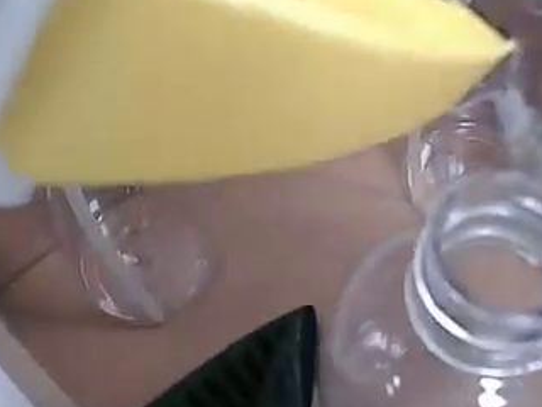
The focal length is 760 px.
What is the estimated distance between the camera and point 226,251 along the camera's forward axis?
0.697 feet

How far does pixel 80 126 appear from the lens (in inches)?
2.33

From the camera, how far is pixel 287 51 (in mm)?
61

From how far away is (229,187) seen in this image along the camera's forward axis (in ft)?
0.733

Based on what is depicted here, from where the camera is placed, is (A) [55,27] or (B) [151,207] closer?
(A) [55,27]

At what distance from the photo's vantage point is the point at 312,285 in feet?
0.676

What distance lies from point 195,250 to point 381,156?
0.062 meters

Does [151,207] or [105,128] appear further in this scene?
[151,207]

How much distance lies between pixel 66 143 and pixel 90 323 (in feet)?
0.492

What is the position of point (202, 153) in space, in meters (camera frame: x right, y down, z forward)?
(-0.006, -0.004, 0.066)

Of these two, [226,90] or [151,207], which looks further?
[151,207]

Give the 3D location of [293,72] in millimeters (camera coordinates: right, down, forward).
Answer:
(2, -11, 63)

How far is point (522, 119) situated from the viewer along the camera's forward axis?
170 mm

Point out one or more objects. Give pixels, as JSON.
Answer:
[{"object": "uncapped bottle", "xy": [497, 277]}]

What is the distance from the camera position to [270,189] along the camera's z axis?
8.76 inches

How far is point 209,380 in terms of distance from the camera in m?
0.111
